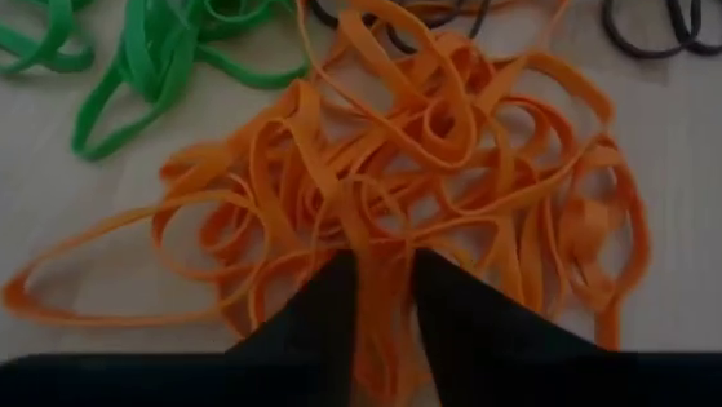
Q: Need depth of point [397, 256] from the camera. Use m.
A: 0.109 m
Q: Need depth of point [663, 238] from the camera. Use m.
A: 0.134 m
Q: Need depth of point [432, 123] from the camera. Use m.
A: 0.114 m
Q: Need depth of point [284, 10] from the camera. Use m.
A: 0.143 m
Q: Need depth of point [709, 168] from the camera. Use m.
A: 0.141 m
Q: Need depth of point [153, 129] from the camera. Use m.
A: 0.133 m
